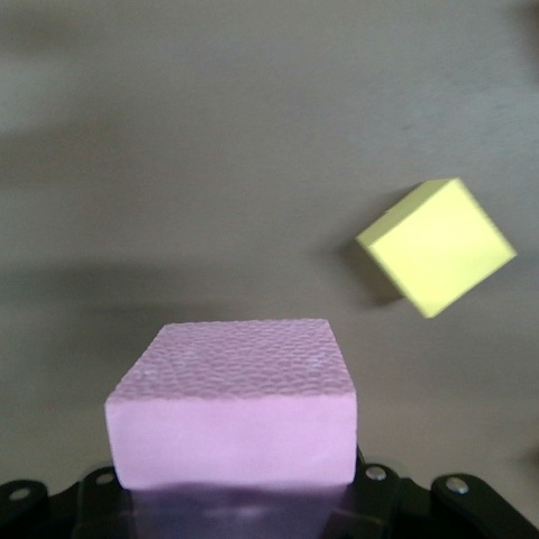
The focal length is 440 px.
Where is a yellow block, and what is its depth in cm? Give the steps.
Location: (436, 241)
Edge pixels: (391, 279), (482, 209)
Size in pixels = sqrt((482 - 391)^2 + (279 - 209)^2) = 115 px
Actual size: about 6.7 cm
Depth = focal length * actual size / size in pixels = 440 * 6.7 / 115 = 25.6 cm
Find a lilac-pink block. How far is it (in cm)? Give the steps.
Location: (226, 403)
Edge pixels: (105, 408), (355, 401)
Size in pixels = sqrt((355 - 105)^2 + (408 - 401)^2) = 250 px
Actual size: about 5.8 cm
Depth = focal length * actual size / size in pixels = 440 * 5.8 / 250 = 10.2 cm
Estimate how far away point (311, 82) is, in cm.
30.3
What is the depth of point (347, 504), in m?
0.10
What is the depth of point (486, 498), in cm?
10.1
